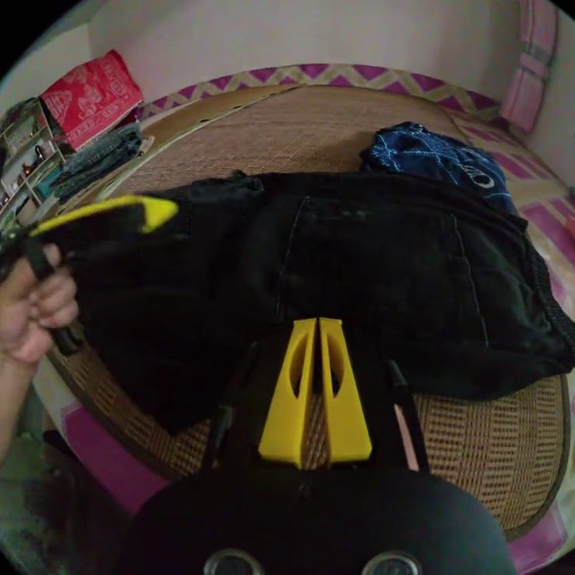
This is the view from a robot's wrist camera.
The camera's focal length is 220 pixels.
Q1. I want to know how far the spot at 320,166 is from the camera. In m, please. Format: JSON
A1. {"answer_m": 0.41}

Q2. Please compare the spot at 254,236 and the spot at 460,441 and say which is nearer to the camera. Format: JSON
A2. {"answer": "spot at 460,441"}

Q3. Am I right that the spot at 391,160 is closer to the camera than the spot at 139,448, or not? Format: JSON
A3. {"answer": false}

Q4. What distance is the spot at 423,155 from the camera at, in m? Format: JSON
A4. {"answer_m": 0.34}

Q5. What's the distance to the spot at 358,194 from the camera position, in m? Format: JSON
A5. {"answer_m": 0.31}

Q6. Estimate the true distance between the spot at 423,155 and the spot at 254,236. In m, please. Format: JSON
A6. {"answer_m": 0.36}

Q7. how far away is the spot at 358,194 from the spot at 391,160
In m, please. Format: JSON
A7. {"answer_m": 0.12}

